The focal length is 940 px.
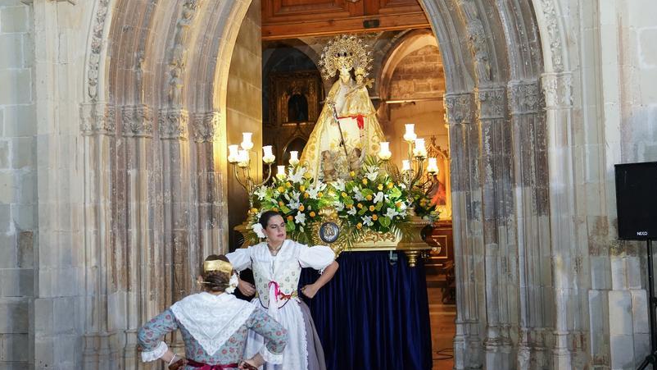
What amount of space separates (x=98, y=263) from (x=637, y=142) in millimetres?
4472

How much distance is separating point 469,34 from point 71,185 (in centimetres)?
359

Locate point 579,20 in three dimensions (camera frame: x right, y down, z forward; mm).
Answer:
(1880, -1227, 7073)

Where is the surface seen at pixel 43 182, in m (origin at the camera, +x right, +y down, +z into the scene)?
(-2.38, -0.02, 7.85)

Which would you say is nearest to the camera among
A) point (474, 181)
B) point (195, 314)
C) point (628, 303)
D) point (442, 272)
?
point (195, 314)

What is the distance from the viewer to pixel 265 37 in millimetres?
11468

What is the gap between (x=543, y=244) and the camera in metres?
7.34

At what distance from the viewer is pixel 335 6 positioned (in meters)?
11.4

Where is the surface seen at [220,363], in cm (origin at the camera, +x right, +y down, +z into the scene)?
(-55, 91, 482)

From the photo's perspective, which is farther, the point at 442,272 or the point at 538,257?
the point at 442,272

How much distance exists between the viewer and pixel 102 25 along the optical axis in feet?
26.6

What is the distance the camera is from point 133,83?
8.38 m

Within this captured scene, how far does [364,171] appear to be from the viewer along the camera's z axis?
8806 mm

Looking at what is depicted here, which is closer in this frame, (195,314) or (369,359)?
(195,314)

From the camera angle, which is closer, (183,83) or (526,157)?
(526,157)

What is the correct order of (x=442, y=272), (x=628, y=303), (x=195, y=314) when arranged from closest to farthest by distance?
(x=195, y=314) → (x=628, y=303) → (x=442, y=272)

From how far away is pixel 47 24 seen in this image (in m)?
7.94

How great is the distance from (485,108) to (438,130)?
7.92 m

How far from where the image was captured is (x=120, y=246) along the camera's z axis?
818cm

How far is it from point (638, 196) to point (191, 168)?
4251mm

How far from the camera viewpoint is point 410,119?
15803mm

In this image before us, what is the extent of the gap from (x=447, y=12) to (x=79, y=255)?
3.78 meters

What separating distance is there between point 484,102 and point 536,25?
799mm
